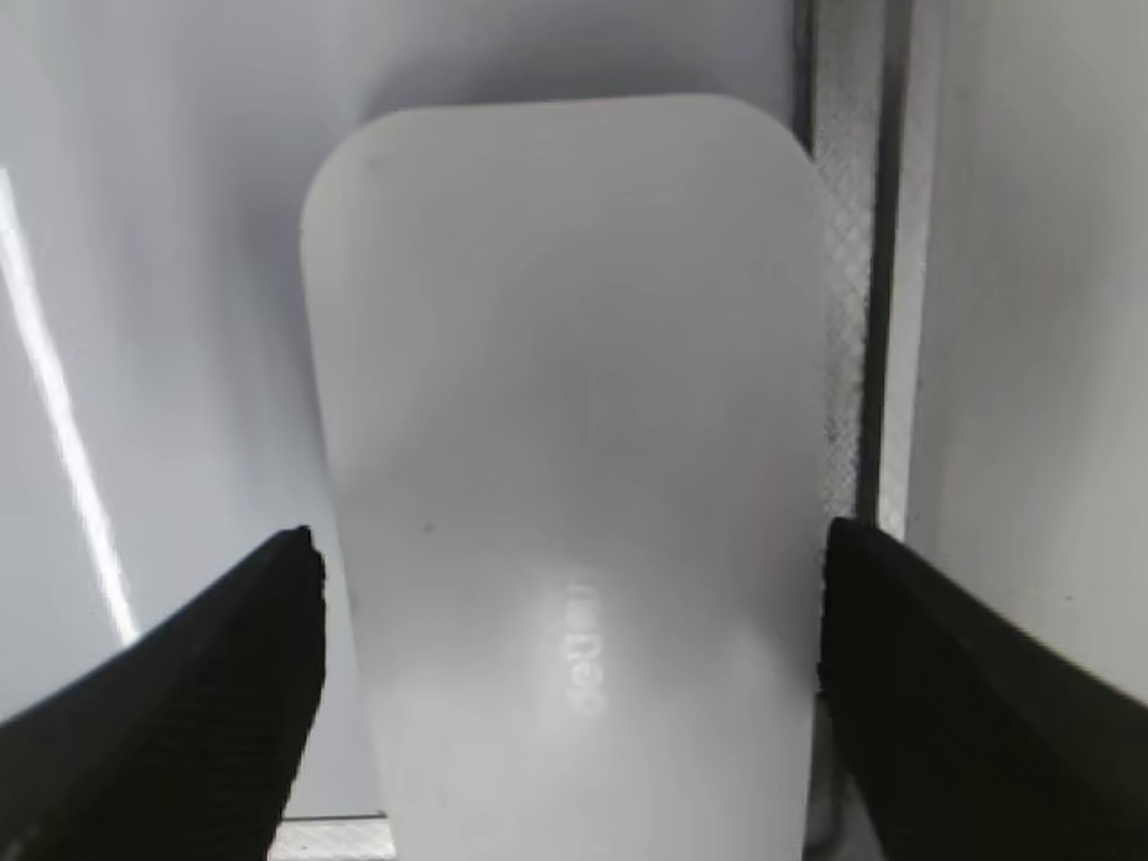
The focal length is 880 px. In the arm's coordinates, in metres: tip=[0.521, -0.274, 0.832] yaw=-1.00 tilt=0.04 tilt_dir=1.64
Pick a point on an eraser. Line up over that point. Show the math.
Eraser: pixel (574, 431)
Where the gripper would land: (569, 583)
Error right in the image ≈ 0.000 m
Error up in the image ≈ 0.022 m
Image right, in the arm's axes = (cos(yaw), sin(yaw)) = (cos(-1.00), sin(-1.00)) = (0.540, -0.841)
Image up, in the arm's axes = (-sin(yaw), cos(yaw)) = (0.841, 0.540)
Move = error right · image right + error up · image up = 0.000 · (0.540, -0.841) + 0.022 · (0.841, 0.540) = (0.019, 0.012) m
Goal = tip + move = (0.521, -0.274) + (0.019, 0.012) = (0.540, -0.262) m
Length of the move = √(0.019² + 0.012²) = 0.022 m
Lined up before the move (within 0.02 m)? 0.022 ≥ 0.02, so no
